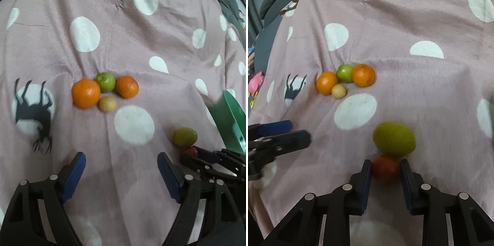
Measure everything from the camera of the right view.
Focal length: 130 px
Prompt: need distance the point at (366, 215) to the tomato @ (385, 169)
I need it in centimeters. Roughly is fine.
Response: Roughly 5 cm.

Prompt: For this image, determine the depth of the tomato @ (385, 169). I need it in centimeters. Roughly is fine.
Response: The camera is 10 cm from the tomato @ (385, 169).

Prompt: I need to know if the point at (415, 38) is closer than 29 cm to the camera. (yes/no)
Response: yes

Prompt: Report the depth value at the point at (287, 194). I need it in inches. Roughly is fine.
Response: Roughly 4 in from the viewpoint.

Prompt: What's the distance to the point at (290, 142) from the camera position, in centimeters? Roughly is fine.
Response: Maybe 10 cm.

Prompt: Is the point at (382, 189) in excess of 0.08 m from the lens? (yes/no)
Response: yes

